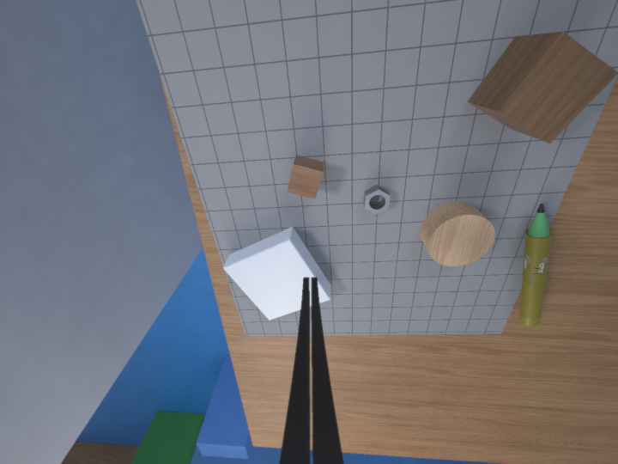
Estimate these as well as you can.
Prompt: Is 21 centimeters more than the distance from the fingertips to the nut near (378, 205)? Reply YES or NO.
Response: YES

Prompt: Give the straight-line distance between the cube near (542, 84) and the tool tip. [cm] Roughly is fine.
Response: Estimated at 16 centimeters.

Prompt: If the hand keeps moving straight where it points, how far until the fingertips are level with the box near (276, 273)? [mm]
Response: Something like 101 millimeters.

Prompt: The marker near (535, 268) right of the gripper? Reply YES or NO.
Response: YES

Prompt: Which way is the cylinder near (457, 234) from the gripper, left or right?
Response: Right, as far as I can tell.

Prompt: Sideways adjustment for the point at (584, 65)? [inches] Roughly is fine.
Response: Approximately 5 inches right.

